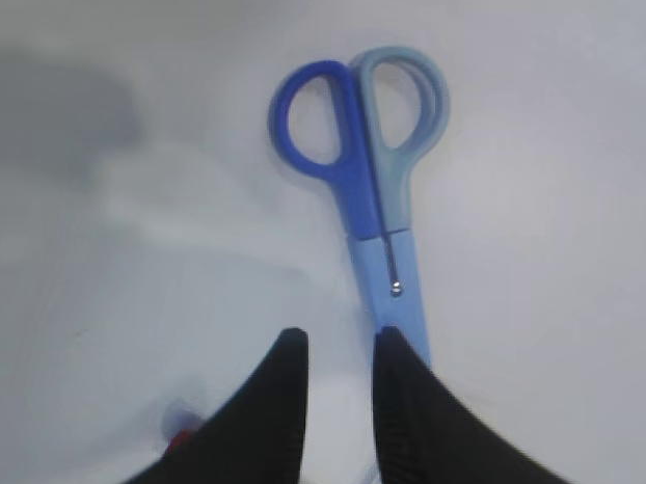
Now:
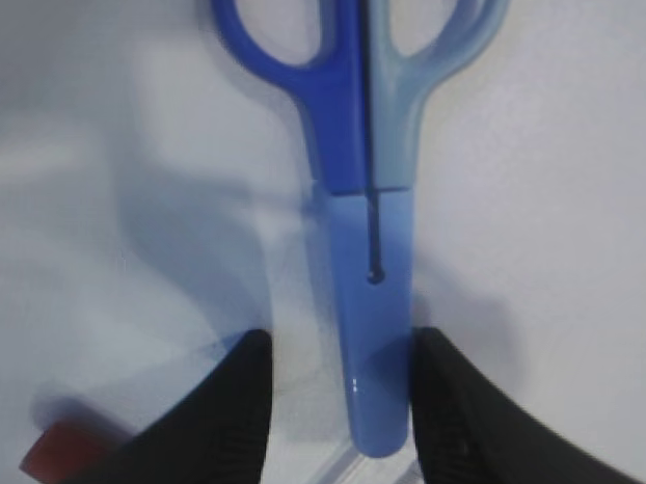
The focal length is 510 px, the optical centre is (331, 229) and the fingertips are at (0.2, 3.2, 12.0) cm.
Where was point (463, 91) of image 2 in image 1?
[433, 168]
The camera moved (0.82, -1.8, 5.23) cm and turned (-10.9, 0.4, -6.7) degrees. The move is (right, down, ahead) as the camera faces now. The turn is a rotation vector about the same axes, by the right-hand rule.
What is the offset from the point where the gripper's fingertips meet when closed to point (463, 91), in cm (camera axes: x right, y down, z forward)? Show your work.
Same point in image 1: (433, 168)
Lens distortion: small
With the camera's turn undone = (433, 168) rotated by (10.9, -0.4, 6.7) degrees = (446, 79)
Parallax in x = 446 − 463 = -17 px
Pixels from centre = 446 − 331 = 115 px
Depth = (focal length × move right − pixels from centre × move ahead) / parallax = (510 × 0.82 − 115 × 5.23) / (-17) = (418.2 − 601.45) / (-17) = -183.25 / (-17) = 10.8 cm
Right of the camera = (x − centre x) × depth / focal length = (463 − 331) × 10.8 / 510 = 2.8 cm
Down from the camera = (y − centre y) × depth / focal length = (91 − 229) × 10.8 / 510 = -2.9 cm
Offset = (right, down, depth) − fingertips = (2.8, -2.9, 10.8) − (0.2, 3.2, 12.0) = (2.6, -6.1, -1.2) cm
Would the fingertips close on that exact spot? no
